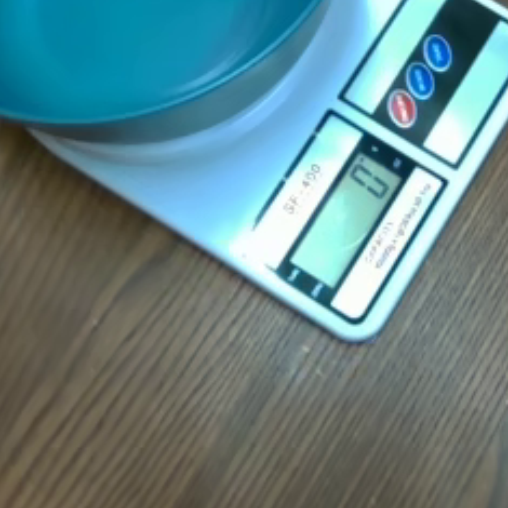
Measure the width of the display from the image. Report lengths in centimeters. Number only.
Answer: 2.1
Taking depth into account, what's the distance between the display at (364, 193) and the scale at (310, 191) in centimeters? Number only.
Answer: 2.1
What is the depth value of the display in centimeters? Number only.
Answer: 27.7
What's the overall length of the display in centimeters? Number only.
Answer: 5.1
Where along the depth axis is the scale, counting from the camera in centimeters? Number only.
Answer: 27.7
